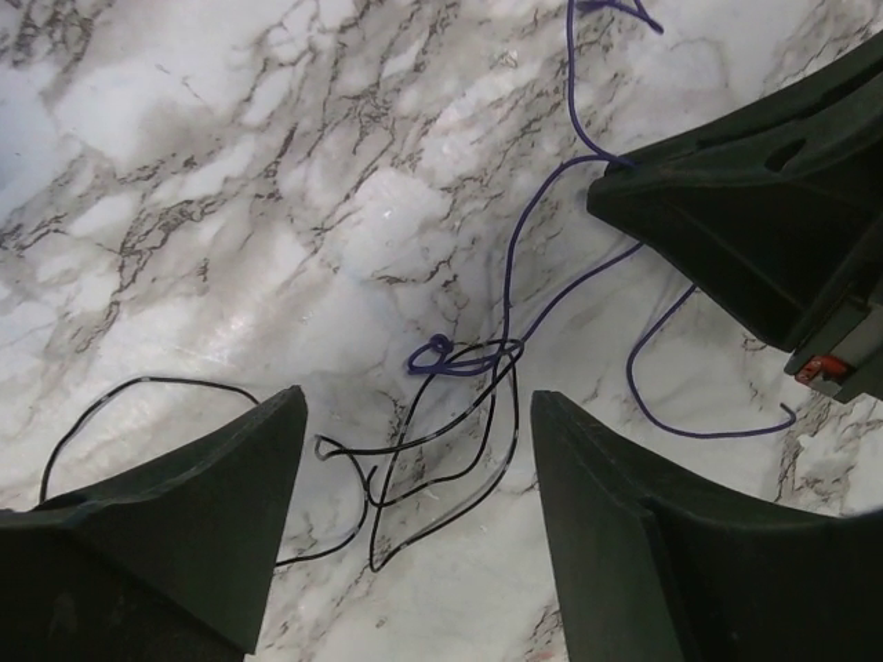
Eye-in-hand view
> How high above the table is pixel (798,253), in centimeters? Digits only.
7
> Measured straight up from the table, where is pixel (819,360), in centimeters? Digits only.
8
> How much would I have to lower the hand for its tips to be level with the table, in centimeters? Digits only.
5
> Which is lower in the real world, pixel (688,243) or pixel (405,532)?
pixel (405,532)
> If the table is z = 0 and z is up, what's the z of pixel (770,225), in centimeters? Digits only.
7
